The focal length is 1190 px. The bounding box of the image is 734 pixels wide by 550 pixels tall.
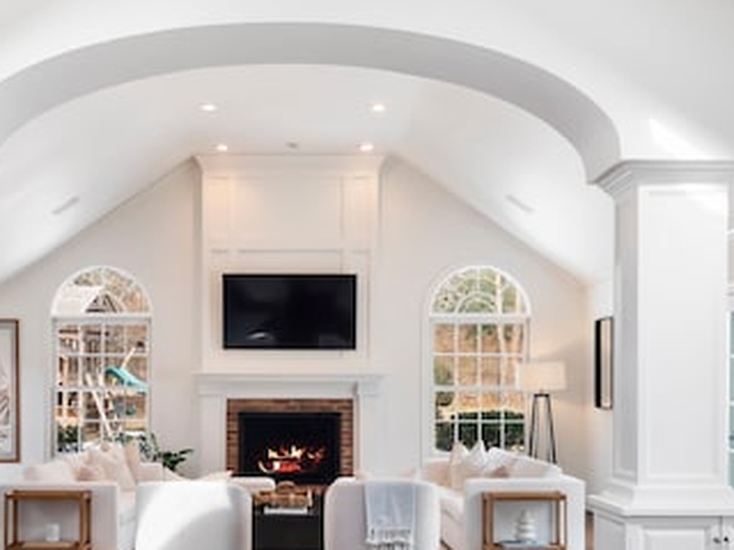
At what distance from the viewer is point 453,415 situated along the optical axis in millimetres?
12434

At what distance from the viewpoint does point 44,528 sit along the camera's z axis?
8.18m

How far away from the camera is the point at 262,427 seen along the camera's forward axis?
12020 millimetres

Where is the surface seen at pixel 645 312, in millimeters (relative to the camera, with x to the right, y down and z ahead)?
(1271, 173, 5546)

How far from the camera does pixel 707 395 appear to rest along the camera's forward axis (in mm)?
5530

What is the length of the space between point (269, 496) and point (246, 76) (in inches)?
130

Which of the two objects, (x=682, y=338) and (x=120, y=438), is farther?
(x=120, y=438)

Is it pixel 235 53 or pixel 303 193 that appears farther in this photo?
pixel 303 193

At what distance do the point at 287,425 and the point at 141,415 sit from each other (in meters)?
1.56

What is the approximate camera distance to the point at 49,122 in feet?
27.1

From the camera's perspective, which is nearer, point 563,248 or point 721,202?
point 721,202

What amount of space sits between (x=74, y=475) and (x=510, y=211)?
4.88 metres

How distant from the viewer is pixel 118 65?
573 centimetres

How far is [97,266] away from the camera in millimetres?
12197

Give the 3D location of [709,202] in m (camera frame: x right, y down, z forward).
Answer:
(1.58, -0.33, 5.60)

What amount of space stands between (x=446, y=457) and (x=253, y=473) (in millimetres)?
2227

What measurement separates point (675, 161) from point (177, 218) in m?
7.54

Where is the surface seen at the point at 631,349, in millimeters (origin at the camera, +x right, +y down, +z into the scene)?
(1220, 344, 5595)

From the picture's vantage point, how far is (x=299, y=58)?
5.99 meters

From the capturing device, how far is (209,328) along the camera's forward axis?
39.2 feet

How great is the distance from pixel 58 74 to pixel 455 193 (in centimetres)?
720
